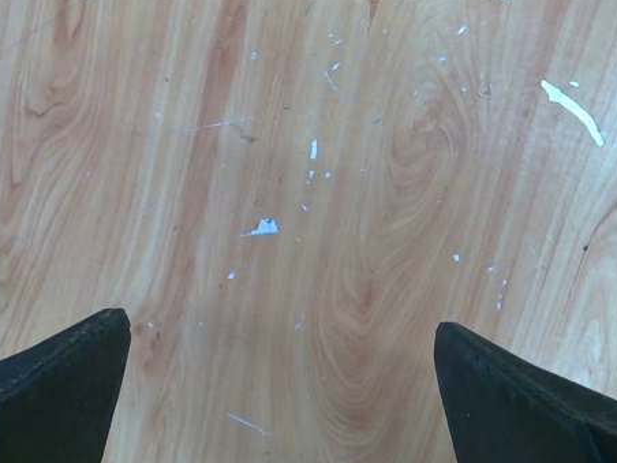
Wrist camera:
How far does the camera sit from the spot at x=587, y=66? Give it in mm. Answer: 218 mm.
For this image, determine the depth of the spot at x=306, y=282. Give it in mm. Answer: 244 mm.
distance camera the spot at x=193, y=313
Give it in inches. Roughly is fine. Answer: 10 in.
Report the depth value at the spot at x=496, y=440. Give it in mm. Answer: 106 mm.
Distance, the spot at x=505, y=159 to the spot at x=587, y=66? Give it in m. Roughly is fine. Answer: 0.05 m.
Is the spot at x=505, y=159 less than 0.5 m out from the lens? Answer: Yes.
